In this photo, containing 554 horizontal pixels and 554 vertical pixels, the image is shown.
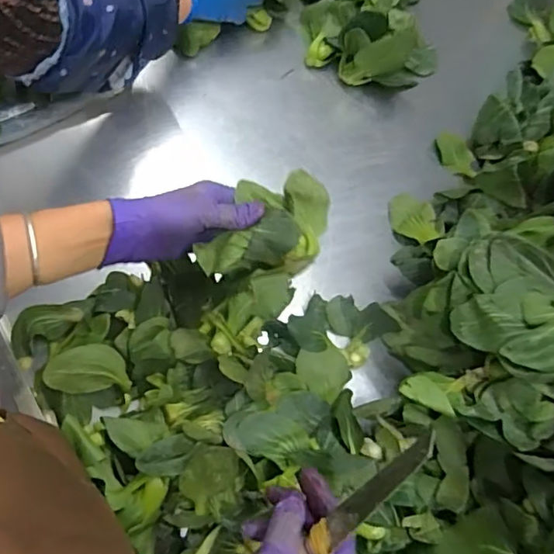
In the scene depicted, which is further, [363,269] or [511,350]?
[363,269]

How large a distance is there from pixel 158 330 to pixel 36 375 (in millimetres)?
139

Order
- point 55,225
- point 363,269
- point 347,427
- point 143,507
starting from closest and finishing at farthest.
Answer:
1. point 55,225
2. point 143,507
3. point 347,427
4. point 363,269

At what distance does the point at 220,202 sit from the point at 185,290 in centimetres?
13.0

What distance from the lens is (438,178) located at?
2.398ft

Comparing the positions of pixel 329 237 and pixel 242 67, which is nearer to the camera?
pixel 329 237

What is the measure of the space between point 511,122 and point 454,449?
0.385m

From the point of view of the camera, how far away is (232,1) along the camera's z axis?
0.682 metres

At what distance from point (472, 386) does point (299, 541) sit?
215 mm

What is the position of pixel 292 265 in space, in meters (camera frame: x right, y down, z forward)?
(0.008, -0.011, 0.490)

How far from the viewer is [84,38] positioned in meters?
0.476

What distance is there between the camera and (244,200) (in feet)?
1.647

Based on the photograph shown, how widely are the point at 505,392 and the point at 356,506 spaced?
0.586ft

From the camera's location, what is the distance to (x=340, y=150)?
71.8 cm

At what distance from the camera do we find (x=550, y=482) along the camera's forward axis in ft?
1.567

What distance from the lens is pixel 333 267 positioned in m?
0.656

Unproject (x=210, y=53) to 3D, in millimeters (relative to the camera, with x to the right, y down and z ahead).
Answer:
(-97, -313, 744)

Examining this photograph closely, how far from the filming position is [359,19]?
671 millimetres

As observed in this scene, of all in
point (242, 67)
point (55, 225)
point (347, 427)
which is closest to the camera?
point (55, 225)

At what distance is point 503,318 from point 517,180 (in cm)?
18.5

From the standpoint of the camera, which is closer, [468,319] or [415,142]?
[468,319]

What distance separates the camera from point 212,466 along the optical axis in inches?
19.86

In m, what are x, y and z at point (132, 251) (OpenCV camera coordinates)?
(-0.131, -0.024, 0.466)
